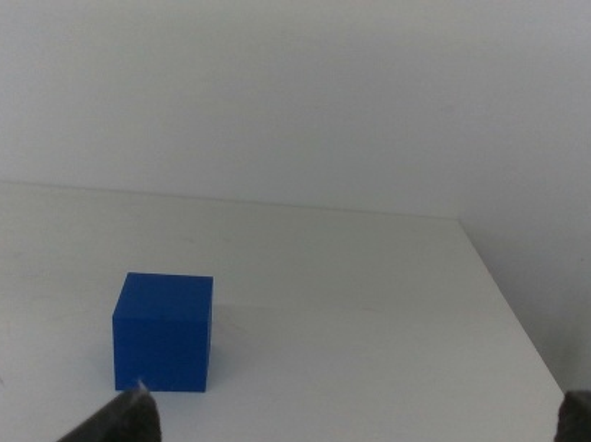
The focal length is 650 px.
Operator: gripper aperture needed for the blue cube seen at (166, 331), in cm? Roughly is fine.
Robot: Around 5 centimeters.
